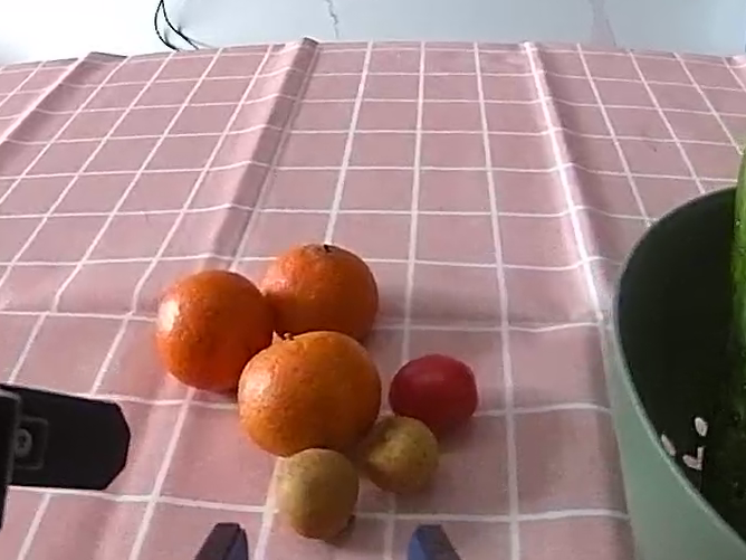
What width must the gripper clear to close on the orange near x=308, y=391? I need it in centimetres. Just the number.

4.5

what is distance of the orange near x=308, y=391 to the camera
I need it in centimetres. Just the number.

25.8

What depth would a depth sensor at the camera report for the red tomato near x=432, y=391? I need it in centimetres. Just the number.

27.8

